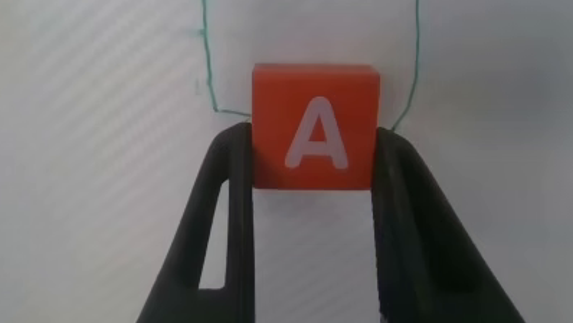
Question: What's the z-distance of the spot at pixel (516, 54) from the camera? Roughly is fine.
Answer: That's 13 centimetres.

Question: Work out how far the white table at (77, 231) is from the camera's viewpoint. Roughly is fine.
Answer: 15 centimetres, roughly.

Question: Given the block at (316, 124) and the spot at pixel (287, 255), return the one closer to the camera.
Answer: The nearer one is the block at (316, 124).

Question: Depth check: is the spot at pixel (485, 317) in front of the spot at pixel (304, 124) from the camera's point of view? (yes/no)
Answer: Yes.

